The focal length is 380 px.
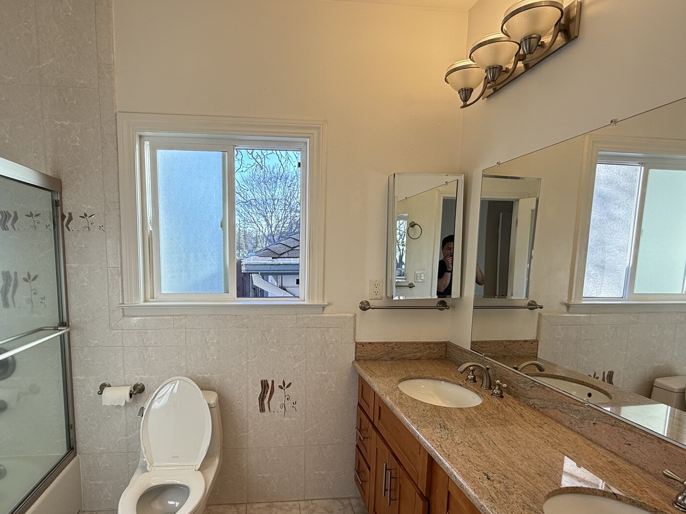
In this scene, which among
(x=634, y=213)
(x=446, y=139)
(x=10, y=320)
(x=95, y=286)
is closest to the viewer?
(x=634, y=213)

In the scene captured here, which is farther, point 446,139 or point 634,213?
point 446,139

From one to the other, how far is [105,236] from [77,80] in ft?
2.57

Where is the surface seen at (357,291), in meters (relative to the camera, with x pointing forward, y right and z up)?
(2.20, 0.07, -0.21)

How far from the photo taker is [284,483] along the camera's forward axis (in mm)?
2079

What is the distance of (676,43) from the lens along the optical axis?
1.23 metres

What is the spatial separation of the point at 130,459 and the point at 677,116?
2693 millimetres

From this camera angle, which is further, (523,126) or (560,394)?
(523,126)

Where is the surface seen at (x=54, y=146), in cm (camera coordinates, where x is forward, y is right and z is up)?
(187, -150, 56)

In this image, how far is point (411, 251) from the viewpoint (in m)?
2.17

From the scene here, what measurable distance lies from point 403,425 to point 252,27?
207 centimetres

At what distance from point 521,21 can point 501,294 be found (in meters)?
1.08

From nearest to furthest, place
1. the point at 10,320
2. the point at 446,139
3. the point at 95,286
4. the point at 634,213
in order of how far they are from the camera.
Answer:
the point at 634,213, the point at 10,320, the point at 95,286, the point at 446,139

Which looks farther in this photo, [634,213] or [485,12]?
[485,12]

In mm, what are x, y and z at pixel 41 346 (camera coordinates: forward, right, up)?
(1724, -1545, -456)

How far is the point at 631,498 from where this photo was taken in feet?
3.14

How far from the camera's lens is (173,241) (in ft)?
6.88

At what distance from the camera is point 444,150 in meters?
2.31

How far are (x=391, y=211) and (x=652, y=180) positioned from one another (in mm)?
1135

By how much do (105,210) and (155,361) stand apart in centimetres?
85

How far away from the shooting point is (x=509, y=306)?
6.01ft

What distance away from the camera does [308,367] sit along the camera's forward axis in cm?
212

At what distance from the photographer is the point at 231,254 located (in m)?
2.15
